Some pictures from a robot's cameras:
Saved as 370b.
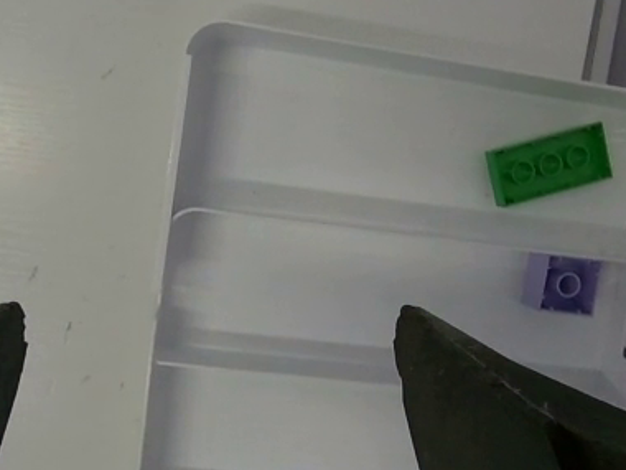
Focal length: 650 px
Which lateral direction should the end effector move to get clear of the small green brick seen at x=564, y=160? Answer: left
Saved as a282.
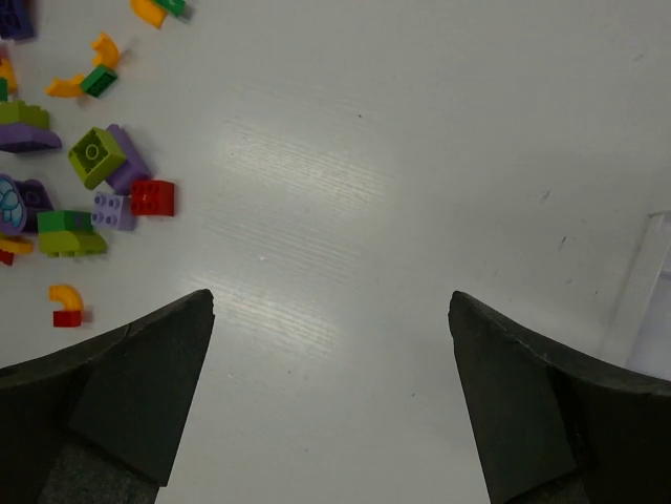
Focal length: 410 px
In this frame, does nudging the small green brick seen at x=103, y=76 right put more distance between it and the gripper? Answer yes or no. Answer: No
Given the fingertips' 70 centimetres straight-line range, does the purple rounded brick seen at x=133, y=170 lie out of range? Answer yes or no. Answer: No
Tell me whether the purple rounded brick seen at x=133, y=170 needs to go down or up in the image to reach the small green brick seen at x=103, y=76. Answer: up
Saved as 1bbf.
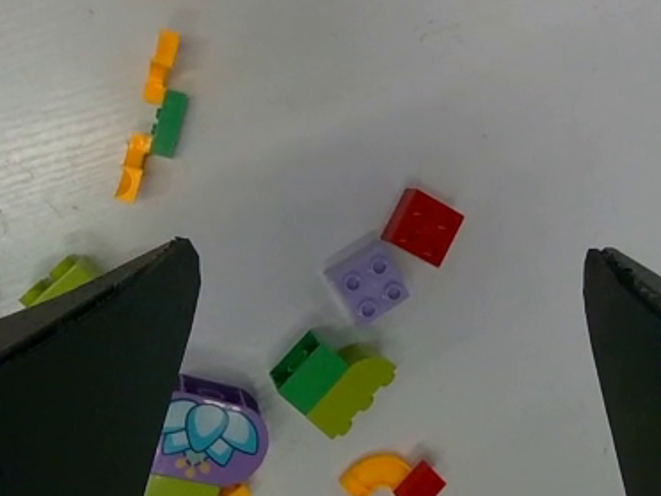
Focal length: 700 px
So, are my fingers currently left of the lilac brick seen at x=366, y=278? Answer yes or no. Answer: No
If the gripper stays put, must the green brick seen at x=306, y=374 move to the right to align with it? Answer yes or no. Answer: Yes
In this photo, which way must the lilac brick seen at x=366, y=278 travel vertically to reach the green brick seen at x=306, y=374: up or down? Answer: down
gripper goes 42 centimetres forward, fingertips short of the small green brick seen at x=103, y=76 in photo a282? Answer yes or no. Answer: No
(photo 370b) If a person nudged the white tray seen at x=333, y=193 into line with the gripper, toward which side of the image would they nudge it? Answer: left
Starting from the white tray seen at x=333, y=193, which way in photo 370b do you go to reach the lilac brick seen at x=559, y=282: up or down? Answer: down
